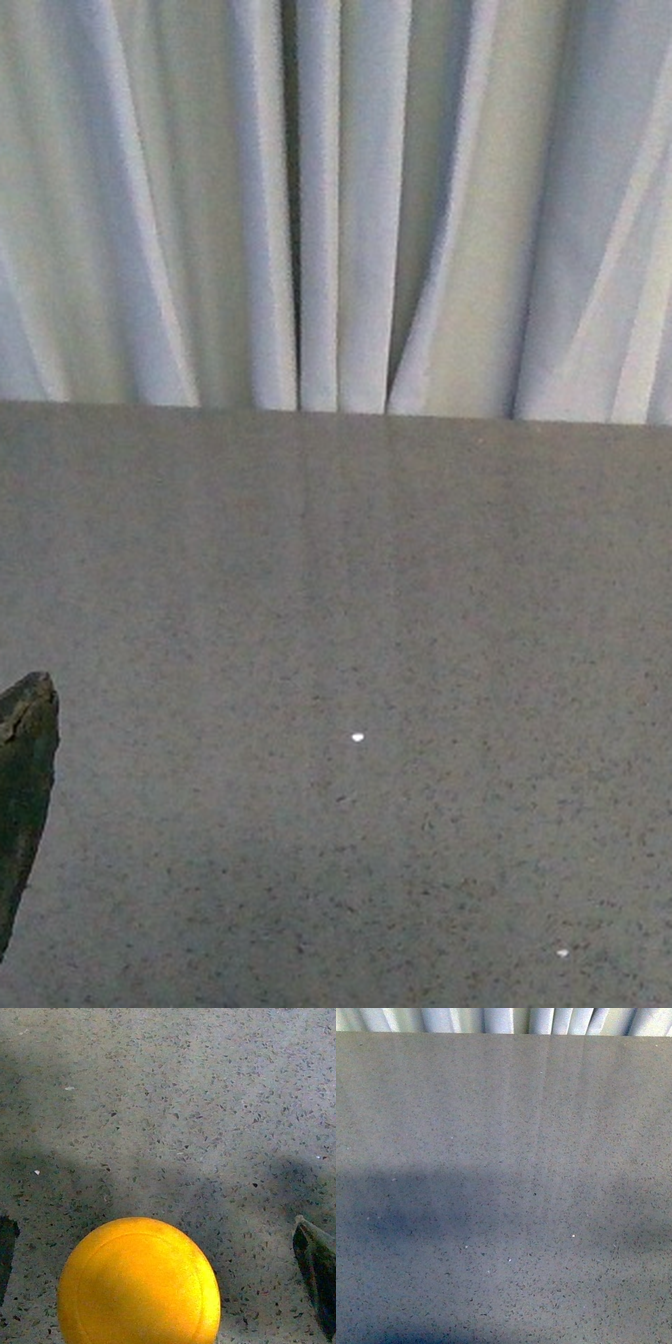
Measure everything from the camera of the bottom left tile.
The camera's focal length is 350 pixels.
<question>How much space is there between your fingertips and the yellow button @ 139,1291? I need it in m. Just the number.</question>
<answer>0.028</answer>
